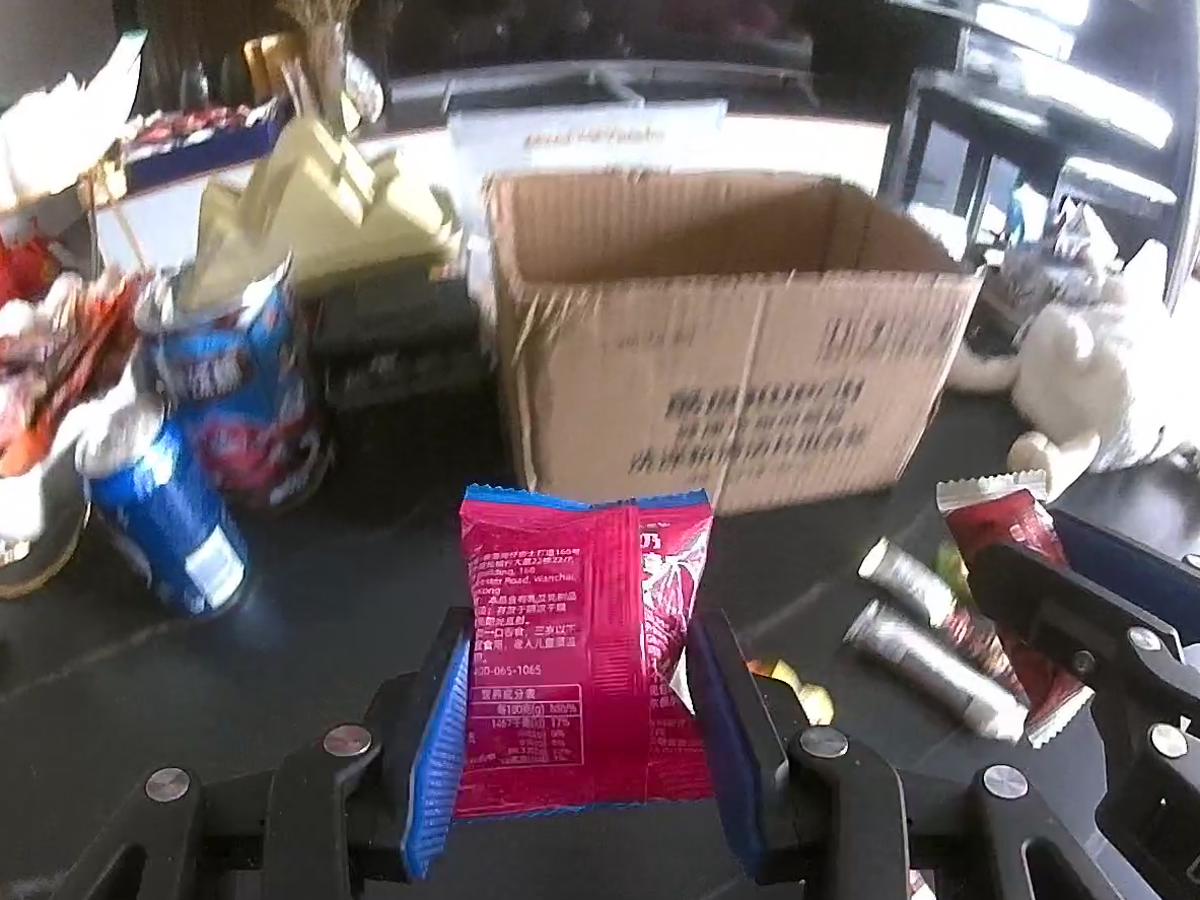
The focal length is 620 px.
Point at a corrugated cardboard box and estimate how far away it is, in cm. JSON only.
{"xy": [752, 338], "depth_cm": 26.0}
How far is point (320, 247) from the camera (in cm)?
37.1
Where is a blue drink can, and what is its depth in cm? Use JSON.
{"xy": [177, 531], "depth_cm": 25.6}
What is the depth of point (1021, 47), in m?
0.980
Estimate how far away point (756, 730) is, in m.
0.082
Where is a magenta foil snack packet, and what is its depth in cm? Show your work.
Location: (582, 595)
Edge pixels: (473, 652), (679, 656)
Span in pixels = sqrt((679 - 473)^2 + (656 - 652)^2) = 206 px
Real span ≈ 3.6 cm
Distance = focal length * real span / span in pixels = 620 * 3.6 / 206 = 10.8 cm
